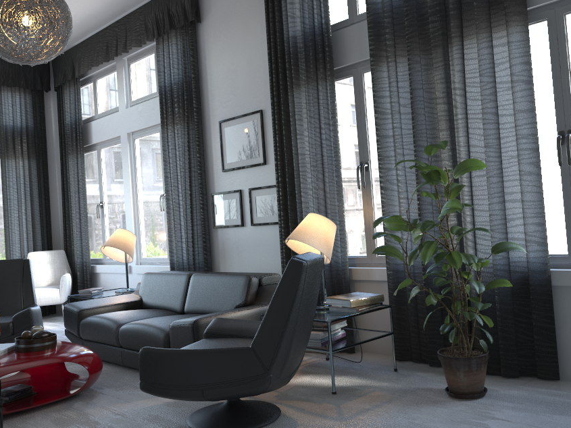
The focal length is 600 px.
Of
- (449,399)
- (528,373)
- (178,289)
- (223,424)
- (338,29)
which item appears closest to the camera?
(223,424)

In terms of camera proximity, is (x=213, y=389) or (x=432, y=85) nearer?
(x=213, y=389)

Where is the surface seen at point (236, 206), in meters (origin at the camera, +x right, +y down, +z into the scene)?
(-0.43, -0.07, 5.30)

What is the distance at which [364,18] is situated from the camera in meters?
4.24

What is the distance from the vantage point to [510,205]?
343cm

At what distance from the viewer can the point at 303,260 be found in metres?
2.80

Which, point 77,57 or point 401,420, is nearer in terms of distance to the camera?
point 401,420

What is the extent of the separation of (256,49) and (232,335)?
2.67 m

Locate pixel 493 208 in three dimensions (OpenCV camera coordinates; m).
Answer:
(1.19, -0.03, 3.43)

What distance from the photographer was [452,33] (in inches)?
141

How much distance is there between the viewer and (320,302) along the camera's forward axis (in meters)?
4.00

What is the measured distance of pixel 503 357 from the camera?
342 centimetres

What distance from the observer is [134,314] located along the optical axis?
14.9ft

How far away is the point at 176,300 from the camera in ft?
15.6

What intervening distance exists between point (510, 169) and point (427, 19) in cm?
110

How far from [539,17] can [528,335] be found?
5.92 feet

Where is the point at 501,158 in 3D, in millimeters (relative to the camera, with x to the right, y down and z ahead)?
(1236, -320, 3417)

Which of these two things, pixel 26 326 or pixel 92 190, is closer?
pixel 26 326

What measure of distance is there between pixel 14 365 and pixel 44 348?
298 millimetres

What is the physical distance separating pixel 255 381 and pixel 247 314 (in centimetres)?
116

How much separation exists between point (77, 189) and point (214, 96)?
2.77 m

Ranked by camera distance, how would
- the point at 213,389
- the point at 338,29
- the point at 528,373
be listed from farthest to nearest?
the point at 338,29
the point at 528,373
the point at 213,389

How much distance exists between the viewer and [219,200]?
18.0 feet
